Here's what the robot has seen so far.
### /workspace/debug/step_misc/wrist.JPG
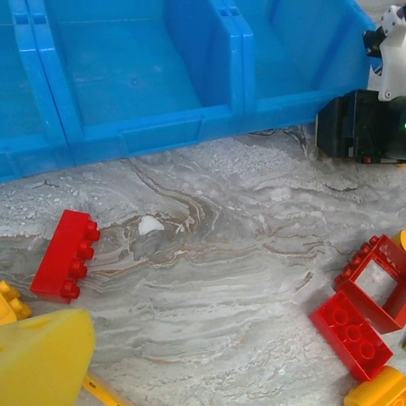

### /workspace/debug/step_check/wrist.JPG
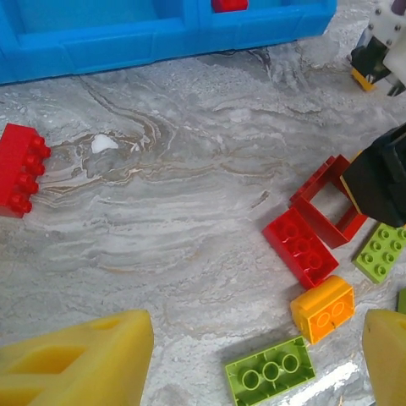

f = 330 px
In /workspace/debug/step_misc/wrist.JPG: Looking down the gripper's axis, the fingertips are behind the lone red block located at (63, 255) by 126 mm.
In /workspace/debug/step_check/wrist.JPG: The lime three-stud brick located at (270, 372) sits 176 mm from the gripper's fingertips.
